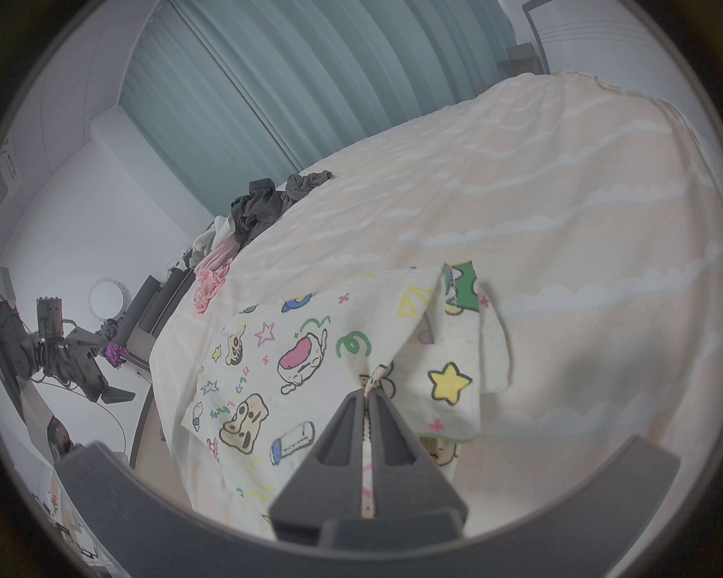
How far away from the viewer does pixel (443,291) sit? Reply in plain English.
Depth: 10.1 cm.
Is pixel (379,326) nearer the camera than pixel (205,381) is? (Y/N)
Y
distance camera pixel (470,269)
Reply in plain English.
It's roughly 10.4 cm from the lens.
How much farther from the viewer is pixel (300,136) than pixel (250,448)? Reply in plain English.
Around 109.6 cm deeper.
Estimate depth: pixel (401,171). Reply in plain English.
It's about 34.3 cm away.
how far away is pixel (300,136) from pixel (379,326)
Reply in plain English.
The distance is about 166.1 cm.
